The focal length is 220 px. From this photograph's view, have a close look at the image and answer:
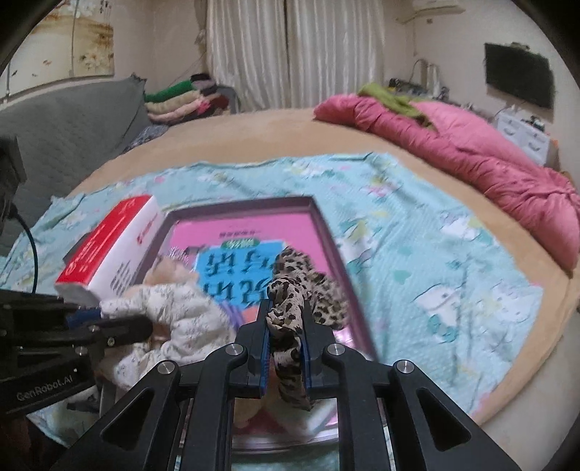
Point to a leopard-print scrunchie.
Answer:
(300,290)

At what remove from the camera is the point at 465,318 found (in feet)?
0.584

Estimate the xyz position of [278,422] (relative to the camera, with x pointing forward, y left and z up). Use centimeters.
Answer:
(11.9, 0.5, -12.0)

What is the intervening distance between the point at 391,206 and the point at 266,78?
8.792 ft

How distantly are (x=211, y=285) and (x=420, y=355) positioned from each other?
0.228 meters

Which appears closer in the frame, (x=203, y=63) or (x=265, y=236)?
(x=265, y=236)

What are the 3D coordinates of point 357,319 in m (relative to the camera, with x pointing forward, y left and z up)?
(0.181, -0.063, -0.062)

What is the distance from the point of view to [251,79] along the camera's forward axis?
82.81 inches

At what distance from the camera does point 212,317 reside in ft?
0.434

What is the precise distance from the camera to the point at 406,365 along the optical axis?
2.54 inches

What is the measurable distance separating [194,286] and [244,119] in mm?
1376

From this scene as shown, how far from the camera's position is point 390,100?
0.773 meters

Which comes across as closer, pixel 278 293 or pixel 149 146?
pixel 278 293

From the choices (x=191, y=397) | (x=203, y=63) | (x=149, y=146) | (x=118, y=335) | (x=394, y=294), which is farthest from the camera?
(x=203, y=63)

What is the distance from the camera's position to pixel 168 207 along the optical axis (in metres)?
0.411

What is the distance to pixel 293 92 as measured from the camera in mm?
2281

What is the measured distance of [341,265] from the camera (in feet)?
0.737

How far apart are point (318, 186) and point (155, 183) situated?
422 millimetres
